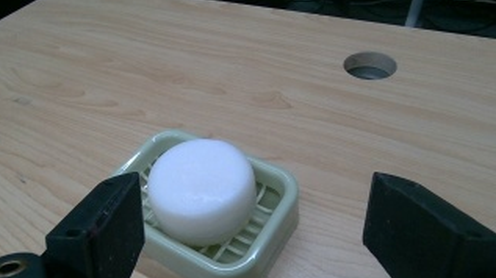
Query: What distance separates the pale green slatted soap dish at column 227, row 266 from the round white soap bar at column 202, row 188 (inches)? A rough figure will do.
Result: 2 in
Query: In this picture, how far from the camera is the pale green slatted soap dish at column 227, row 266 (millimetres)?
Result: 183 mm
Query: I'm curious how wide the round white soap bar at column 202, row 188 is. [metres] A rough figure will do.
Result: 0.06 m
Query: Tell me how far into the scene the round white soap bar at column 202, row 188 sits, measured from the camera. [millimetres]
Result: 194 mm
